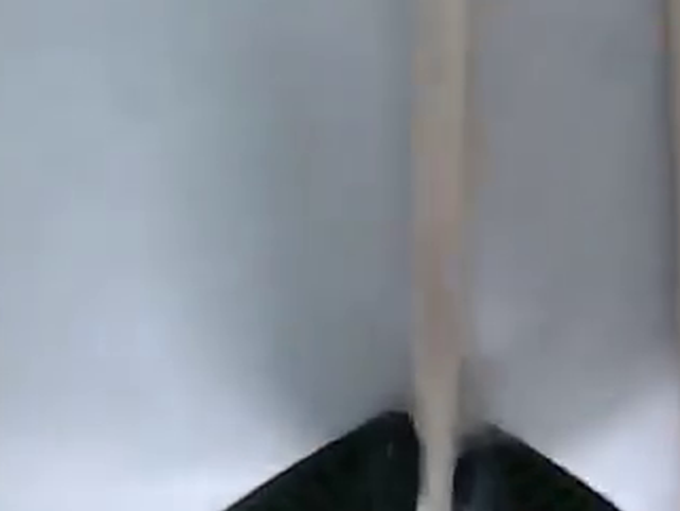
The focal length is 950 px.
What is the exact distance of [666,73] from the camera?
12.3cm

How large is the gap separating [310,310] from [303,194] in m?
0.017

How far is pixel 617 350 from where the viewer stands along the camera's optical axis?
0.445 feet

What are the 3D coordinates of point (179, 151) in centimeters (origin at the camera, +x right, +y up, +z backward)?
(-2.1, 1.3, -12.9)

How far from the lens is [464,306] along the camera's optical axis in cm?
13.4

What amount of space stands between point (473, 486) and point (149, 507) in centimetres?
5.2

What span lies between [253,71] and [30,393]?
0.056 m

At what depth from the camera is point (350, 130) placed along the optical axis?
0.127 m

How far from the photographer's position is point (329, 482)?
0.382 ft

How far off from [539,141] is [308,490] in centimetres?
5.4

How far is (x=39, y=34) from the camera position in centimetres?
12.5

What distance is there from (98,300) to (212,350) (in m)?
0.017

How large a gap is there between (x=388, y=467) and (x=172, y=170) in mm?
48

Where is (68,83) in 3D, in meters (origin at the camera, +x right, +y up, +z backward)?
(-0.034, 0.021, -0.127)

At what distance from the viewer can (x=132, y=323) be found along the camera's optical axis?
137 millimetres

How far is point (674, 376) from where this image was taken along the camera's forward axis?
0.137 meters

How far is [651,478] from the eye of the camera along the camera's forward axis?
0.142 m

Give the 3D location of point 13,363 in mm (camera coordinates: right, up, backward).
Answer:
(-45, -15, -140)
